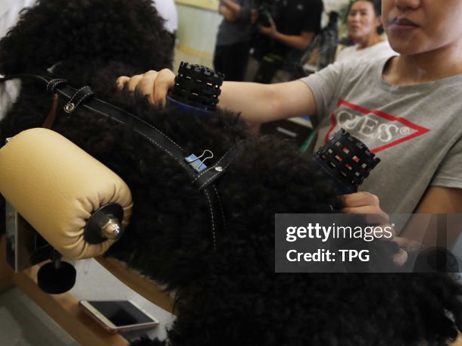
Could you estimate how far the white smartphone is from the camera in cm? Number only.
80.4
